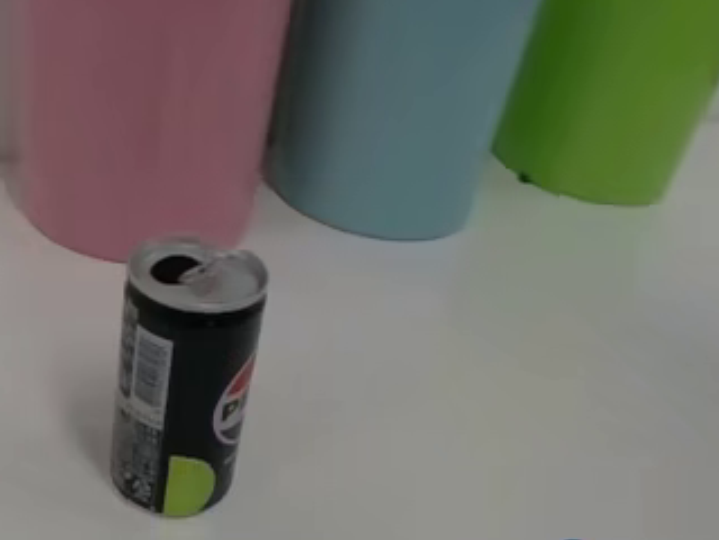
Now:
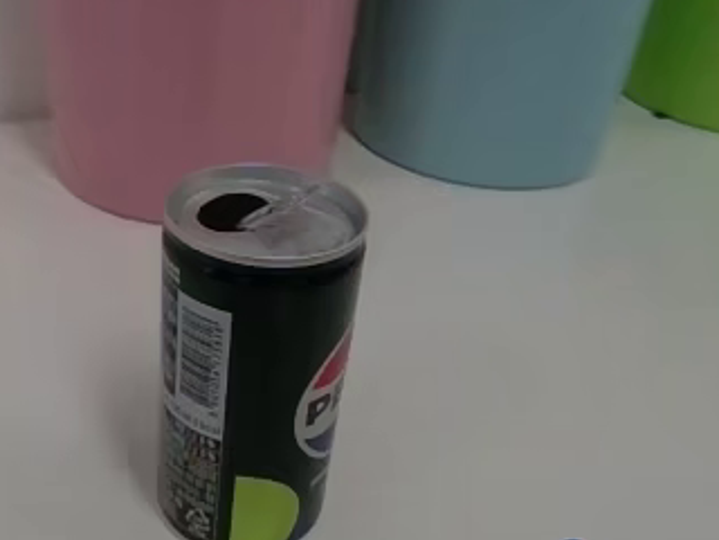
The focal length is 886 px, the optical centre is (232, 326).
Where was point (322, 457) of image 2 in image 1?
[232, 444]
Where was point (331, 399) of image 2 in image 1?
[239, 403]
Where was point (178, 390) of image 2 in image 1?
[132, 394]
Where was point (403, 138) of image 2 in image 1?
[311, 194]
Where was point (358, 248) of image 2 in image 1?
[261, 299]
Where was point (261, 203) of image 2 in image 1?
[195, 263]
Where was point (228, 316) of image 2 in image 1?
[170, 343]
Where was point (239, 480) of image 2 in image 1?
[173, 459]
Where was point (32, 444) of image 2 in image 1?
[14, 432]
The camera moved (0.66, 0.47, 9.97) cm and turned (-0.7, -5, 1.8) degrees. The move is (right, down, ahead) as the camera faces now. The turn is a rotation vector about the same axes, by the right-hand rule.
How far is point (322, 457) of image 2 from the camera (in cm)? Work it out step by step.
In image 1: (232, 444)
Lens distortion: small
With the camera's turn undone = (232, 444) rotated by (0.7, 5, -1.8) degrees = (313, 432)
Shift in y = 432 − 457 = -25 px
Pixels from centre = 432 − 326 = 106 px
Depth = (focal length × move down − pixels from centre × move ahead) / shift = (886 × 0.47 − 106 × 9.97) / (-25) = (416.42 − 1056.82) / (-25) = -640.4 / (-25) = 25.6 cm
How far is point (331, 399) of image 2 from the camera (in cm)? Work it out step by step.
In image 1: (239, 403)
Lens distortion: small
With the camera's turn undone = (239, 403) rotated by (0.7, 5, -1.8) degrees = (319, 391)
Shift in x = 319 − 331 = -12 px
Pixels from centre = 319 − 232 = 87 px
Depth = (focal length × move right − pixels from centre × move ahead) / shift = (886 × 0.66 − 87 × 9.97) / (-12) = (584.76 − 867.39) / (-12) = -282.63 / (-12) = 23.6 cm
